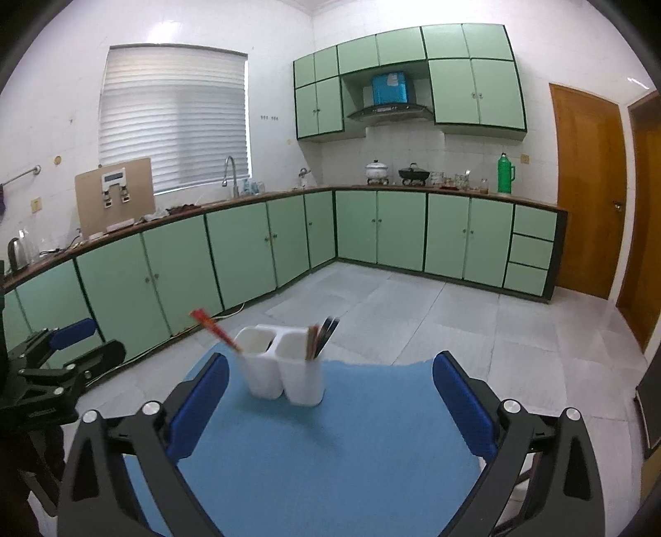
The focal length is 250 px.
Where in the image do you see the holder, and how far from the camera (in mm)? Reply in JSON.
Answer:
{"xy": [283, 370], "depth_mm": 373}

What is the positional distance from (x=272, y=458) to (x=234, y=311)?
1583mm

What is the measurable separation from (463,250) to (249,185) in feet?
6.423

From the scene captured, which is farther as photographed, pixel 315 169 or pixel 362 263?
pixel 315 169

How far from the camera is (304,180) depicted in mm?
2661

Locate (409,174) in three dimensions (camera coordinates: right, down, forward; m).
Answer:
(0.717, -0.964, 2.076)

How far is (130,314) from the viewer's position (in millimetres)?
1106

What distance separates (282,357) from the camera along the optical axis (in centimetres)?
38.4

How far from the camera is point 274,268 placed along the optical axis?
6.399ft

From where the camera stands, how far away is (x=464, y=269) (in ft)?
6.256

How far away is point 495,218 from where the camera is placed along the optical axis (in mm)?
1601

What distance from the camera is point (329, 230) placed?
247.6cm

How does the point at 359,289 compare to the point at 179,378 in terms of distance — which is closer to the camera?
the point at 179,378

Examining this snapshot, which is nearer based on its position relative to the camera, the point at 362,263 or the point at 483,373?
the point at 483,373

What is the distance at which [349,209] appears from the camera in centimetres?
237.5

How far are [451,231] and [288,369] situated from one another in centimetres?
190.2

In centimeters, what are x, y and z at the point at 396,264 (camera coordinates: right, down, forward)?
(61.2, -15.8, 229.5)

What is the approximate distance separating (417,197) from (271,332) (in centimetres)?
188.7
